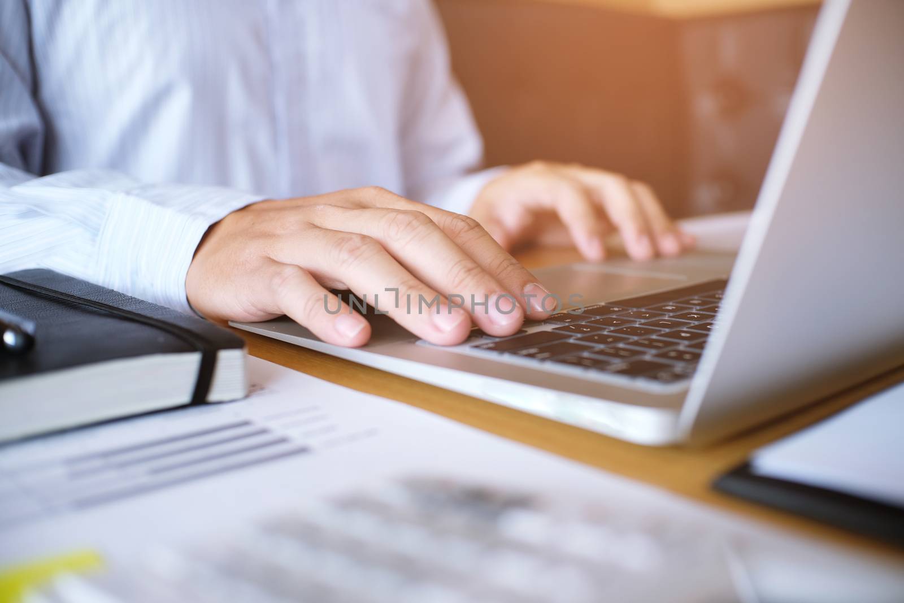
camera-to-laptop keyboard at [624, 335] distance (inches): 19.6
